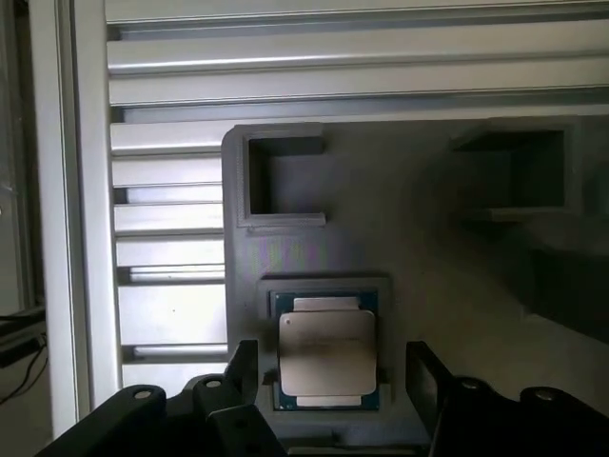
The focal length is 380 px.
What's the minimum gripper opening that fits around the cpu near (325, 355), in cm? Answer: 4.3
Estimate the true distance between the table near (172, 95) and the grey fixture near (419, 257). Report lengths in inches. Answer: 5.5
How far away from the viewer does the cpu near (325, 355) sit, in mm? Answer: 161
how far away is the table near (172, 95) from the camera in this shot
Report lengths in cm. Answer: 18.0
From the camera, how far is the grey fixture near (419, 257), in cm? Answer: 17.3
